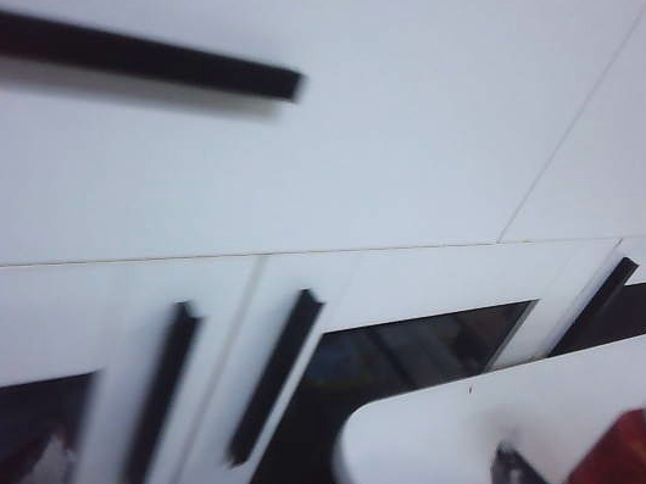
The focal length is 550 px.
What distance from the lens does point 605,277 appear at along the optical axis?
0.56 m

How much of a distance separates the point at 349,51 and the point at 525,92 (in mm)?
131

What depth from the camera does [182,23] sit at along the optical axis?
0.19m

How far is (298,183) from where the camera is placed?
0.877 feet

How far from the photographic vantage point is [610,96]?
36.3cm

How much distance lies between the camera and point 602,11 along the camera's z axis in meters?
0.31

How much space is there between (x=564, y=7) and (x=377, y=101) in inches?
4.74

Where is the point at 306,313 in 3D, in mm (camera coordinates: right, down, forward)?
(-9, 40, 311)

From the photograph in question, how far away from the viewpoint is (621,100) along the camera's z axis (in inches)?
14.64

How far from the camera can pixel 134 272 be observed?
0.820 ft

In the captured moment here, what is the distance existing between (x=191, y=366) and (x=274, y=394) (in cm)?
5.9

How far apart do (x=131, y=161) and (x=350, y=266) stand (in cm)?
15.3

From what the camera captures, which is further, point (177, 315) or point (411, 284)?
point (411, 284)

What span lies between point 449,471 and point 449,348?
0.433 feet

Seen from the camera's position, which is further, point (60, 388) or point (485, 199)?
point (485, 199)

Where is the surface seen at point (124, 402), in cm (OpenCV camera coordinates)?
(-10.5, 8.5, 29.8)

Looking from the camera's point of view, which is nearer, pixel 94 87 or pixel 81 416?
pixel 94 87

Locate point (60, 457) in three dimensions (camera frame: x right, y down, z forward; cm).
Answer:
(-4.3, 3.5, 9.3)

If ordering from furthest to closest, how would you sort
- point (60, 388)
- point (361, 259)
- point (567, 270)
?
point (567, 270), point (361, 259), point (60, 388)

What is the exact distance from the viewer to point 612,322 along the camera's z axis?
651 mm

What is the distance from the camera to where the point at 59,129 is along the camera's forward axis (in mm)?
195

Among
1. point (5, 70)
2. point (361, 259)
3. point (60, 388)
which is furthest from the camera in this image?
point (361, 259)

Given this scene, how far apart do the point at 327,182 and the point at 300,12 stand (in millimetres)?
87
